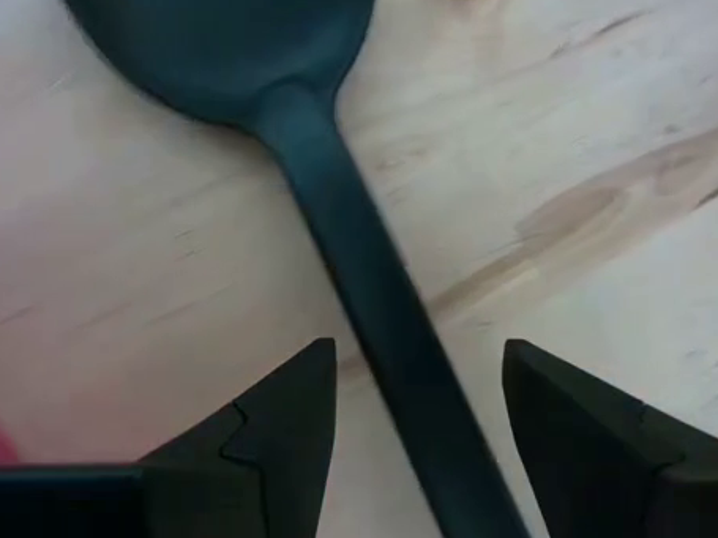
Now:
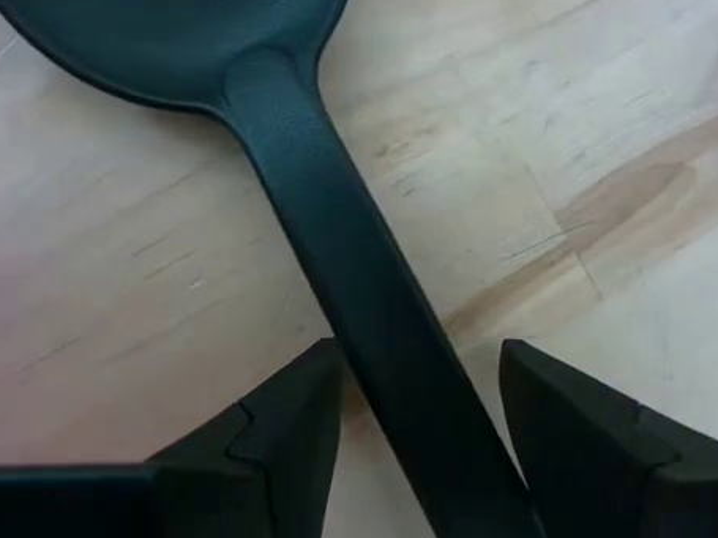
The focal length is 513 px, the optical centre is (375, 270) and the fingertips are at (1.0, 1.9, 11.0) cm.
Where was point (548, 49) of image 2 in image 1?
[515, 94]
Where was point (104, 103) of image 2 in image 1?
[159, 114]
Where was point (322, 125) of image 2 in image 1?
[338, 146]
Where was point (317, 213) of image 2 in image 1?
[335, 216]
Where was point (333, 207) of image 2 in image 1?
[347, 212]
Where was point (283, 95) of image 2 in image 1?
[307, 119]
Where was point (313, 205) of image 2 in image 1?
[331, 210]
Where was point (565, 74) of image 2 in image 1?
[528, 115]
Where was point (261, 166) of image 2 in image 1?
[290, 175]
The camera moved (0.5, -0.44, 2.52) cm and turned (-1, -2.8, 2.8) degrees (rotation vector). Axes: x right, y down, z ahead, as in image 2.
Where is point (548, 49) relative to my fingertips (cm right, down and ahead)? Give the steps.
Same point in image 1: (515, 94)
Lens distortion: small
With the camera's turn undone = (515, 94) rotated by (1, 2.8, -2.8) degrees = (534, 74)
Parallax in y = 74 - 49 = 25 px
Pixels from centre = 74 - 270 = -196 px
Depth = (focal length · move down - pixels from centre · move ahead) / parallax = (513 · (-0.44) - (-196) · 2.52) / 25 = (-225.72 - (-493.92)) / 25 = 268.2 / 25 = 10.7 cm
Right of the camera = (x - centre x) · depth / focal length = (548 - 375) · 10.7 / 513 = 3.6 cm
Down from the camera = (y - centre y) · depth / focal length = (49 - 270) · 10.7 / 513 = -4.6 cm
From the fingertips = (right, down, depth) - fingertips = (3.6, -4.6, 10.7) - (1.0, 1.9, 11.0) = (2.6, -6.5, -0.3) cm
Would closing now pinch that exact spot? no
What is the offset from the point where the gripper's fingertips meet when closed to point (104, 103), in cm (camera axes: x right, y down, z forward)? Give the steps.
Same point in image 1: (159, 114)
Lens distortion: small
With the camera's turn undone = (159, 114) rotated by (1, 2.8, -2.8) degrees = (179, 117)
Parallax in x = 179 - 104 = 75 px
Pixels from centre = 179 - 375 = -196 px
Depth = (focal length · move right - pixels from centre · move ahead) / parallax = (513 · 0.5 - (-196) · 2.52) / 75 = (256.5 - (-493.92)) / 75 = 750.42 / 75 = 10.0 cm
Right of the camera = (x - centre x) · depth / focal length = (104 - 375) · 10.0 / 513 = -5.3 cm
Down from the camera = (y - centre y) · depth / focal length = (103 - 270) · 10.0 / 513 = -3.3 cm
From the fingertips = (right, down, depth) - fingertips = (-5.3, -3.3, 10.0) - (1.0, 1.9, 11.0) = (-6.3, -5.2, -1.0) cm
Would closing now pinch that exact spot? no
